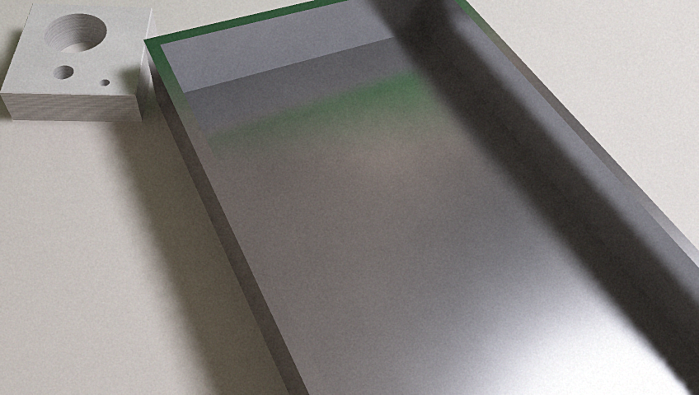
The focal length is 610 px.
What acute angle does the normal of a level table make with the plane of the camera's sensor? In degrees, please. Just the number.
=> 54
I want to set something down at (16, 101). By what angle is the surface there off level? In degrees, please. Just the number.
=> 90
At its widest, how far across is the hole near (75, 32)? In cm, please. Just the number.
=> 3
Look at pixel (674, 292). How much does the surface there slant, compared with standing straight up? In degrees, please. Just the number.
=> 0
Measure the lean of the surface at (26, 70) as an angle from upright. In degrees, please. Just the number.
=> 90
